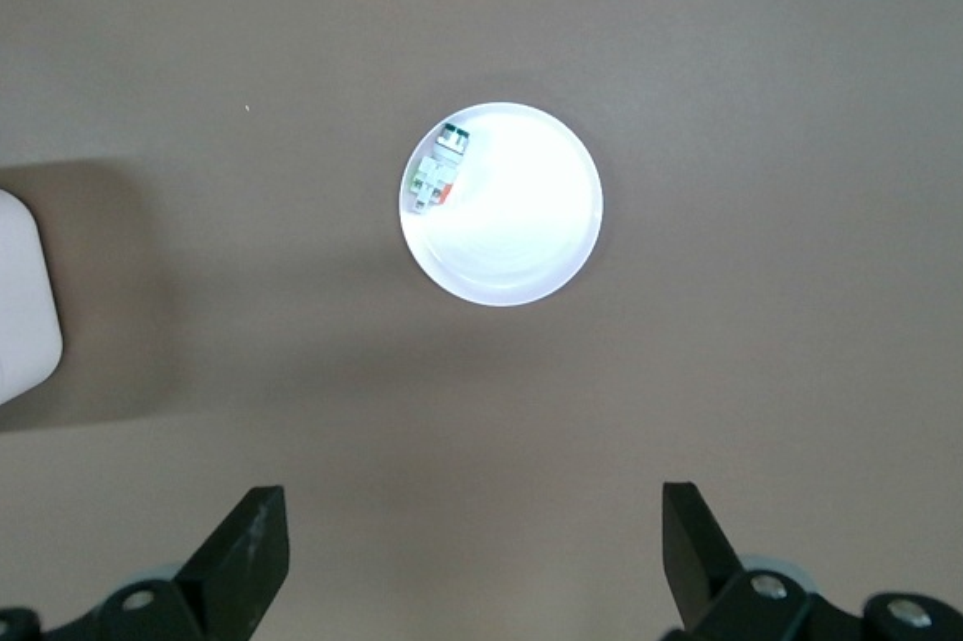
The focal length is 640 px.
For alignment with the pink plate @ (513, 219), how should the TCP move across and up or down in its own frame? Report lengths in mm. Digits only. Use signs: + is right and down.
(12, -51)

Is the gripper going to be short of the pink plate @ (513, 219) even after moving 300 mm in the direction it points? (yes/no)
yes

